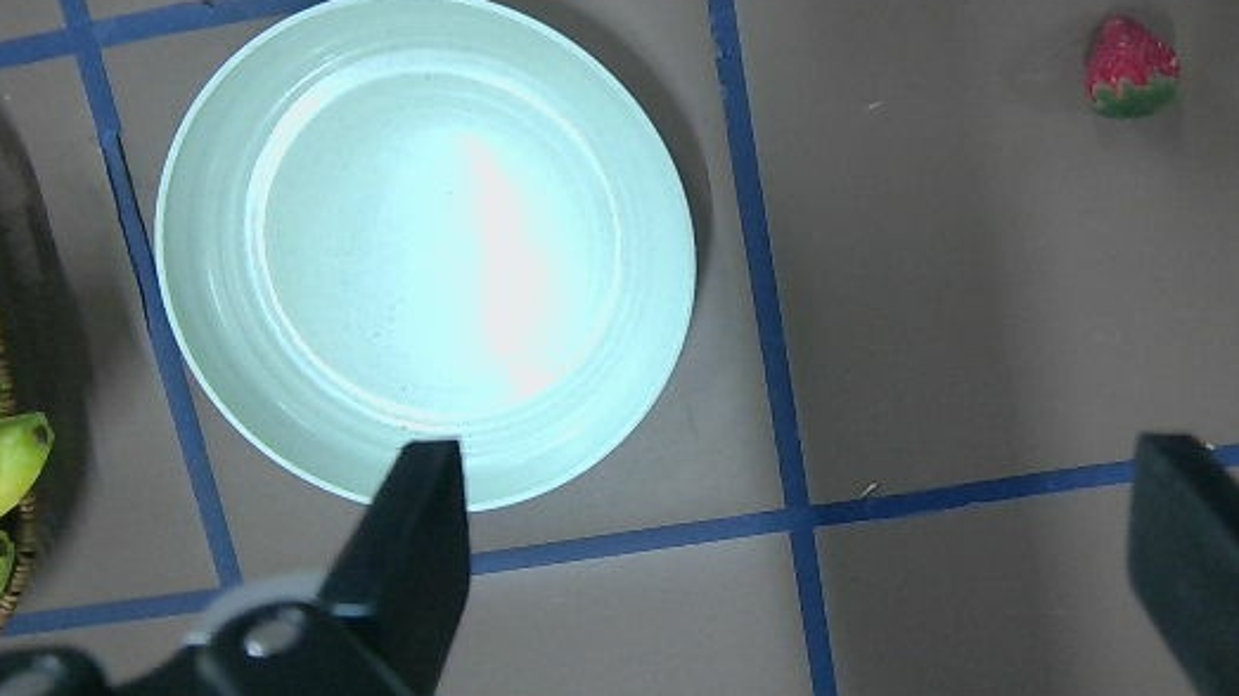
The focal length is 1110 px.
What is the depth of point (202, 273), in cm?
41.6
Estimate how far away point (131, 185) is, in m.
0.43
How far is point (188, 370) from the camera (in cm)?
44.3
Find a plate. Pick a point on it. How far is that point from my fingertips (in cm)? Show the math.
Where the fingertips would meet: at (797, 459), depth ≈ 15.9 cm
Plate: at (427, 228), depth ≈ 42.3 cm
Forward = object depth − fingertip depth = 42.3 − 15.9 = 26.4 cm
Right of the fingertips ≈ -12.2 cm
Down from the fingertips ≈ -2.4 cm
Total distance = √(forward² + right² + down²) = √(26.4² + (-12.2)² + (-2.4)²) = 29.2 cm
